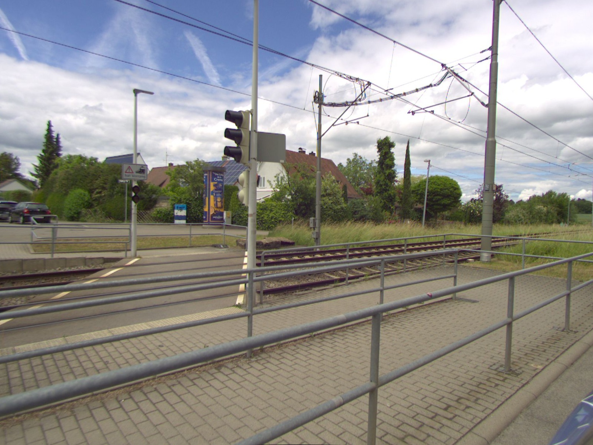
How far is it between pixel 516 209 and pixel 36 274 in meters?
65.9

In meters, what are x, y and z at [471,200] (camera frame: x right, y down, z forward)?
(23.44, -2.84, 49.02)

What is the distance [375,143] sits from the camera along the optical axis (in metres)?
36.4

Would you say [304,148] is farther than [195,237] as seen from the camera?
Yes

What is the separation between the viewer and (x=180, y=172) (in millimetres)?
28107

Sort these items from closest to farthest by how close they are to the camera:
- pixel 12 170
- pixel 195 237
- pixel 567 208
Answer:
pixel 195 237
pixel 12 170
pixel 567 208

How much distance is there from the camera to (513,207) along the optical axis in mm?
61683

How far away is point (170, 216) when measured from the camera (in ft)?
87.2

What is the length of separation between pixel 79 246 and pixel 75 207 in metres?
16.1

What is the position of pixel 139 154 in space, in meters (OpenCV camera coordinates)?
(-33.83, -14.04, 79.38)

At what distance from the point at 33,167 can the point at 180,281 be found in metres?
57.3

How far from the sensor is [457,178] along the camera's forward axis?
4183 centimetres

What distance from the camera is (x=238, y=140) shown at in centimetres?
602

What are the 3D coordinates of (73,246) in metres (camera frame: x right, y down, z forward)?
(-8.01, 0.84, 13.24)

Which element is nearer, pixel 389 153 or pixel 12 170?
pixel 389 153

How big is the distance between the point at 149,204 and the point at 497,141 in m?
23.3

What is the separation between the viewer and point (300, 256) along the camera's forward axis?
1504 centimetres

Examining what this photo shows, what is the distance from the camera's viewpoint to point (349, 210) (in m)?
30.9

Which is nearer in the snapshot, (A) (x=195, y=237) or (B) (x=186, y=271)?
(B) (x=186, y=271)

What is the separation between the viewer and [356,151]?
194 ft

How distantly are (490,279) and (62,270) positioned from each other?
1063 centimetres

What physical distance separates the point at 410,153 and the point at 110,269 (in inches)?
1331

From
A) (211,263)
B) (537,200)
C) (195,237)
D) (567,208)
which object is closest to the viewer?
(211,263)
